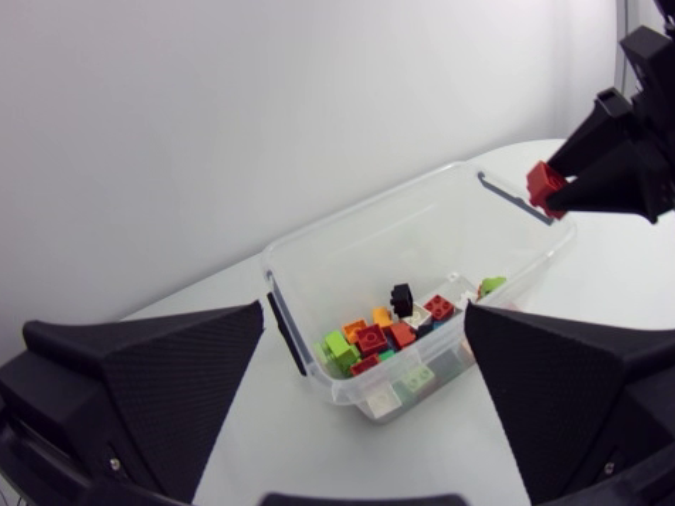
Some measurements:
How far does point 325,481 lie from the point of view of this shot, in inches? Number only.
11.5
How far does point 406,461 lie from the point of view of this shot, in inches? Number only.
11.5
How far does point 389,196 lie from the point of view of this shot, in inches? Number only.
14.0
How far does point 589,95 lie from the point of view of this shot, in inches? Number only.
32.7
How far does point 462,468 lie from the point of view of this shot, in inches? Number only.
10.5
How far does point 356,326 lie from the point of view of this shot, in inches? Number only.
16.3
